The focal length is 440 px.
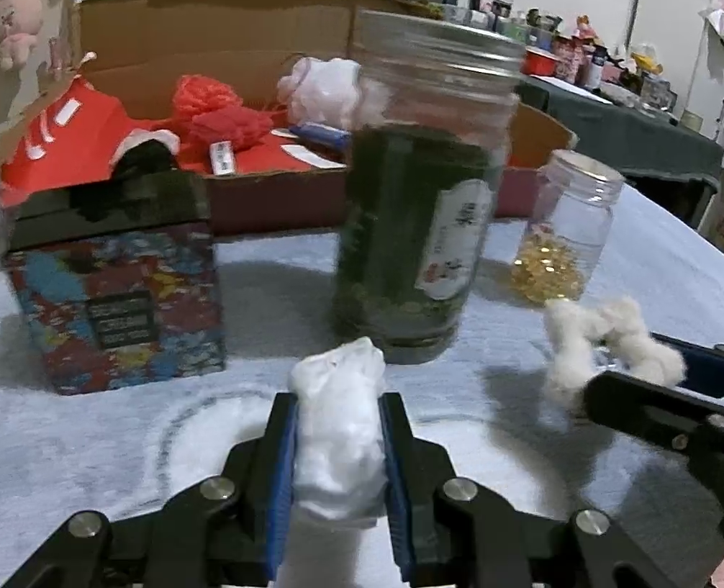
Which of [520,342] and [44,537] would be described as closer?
[44,537]

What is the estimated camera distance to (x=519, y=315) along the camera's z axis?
0.214m

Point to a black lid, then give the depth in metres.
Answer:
[108,206], 0.121 metres

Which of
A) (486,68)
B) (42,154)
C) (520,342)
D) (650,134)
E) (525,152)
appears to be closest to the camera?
(486,68)

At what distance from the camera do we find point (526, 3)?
1.334 meters

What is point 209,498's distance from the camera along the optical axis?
0.073 meters

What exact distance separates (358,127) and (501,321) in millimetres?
117

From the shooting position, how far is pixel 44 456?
0.368ft

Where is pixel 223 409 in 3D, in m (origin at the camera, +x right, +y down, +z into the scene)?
(-0.048, 0.040, 0.145)

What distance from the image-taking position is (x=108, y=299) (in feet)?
0.398

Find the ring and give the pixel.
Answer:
[609,332]

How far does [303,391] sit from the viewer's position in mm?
115

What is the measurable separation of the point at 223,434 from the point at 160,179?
3.56 inches

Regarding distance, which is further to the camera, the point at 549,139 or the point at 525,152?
the point at 525,152

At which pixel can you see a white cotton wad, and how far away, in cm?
(341, 429), 10.4 cm

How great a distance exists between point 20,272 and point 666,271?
38.8 cm

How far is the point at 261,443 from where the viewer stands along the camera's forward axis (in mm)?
93

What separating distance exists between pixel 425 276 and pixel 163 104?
1.224 feet

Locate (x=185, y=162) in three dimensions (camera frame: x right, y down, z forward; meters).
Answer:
(-0.132, -0.099, 0.302)

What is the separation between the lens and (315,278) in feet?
0.699
